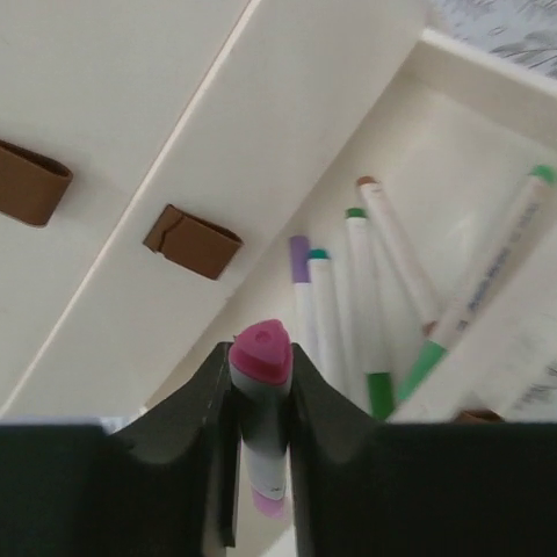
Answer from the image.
Q1. When listing objects in order starting from the image's left edge, does the pen located at 368,339 come after or before the gripper?
[1] before
[2] after
A1. 2

Q2. Suppose the pen located at 368,339 stays put and the marker located at 536,190 gets nudged away from it. Seen from the camera, does the marker located at 536,190 slide right or left?
[1] right
[2] left
A2. 1

Q3. After spinning the image a half circle, would the marker located at 536,190 lie right or left of centre?
[1] left
[2] right
A3. 1

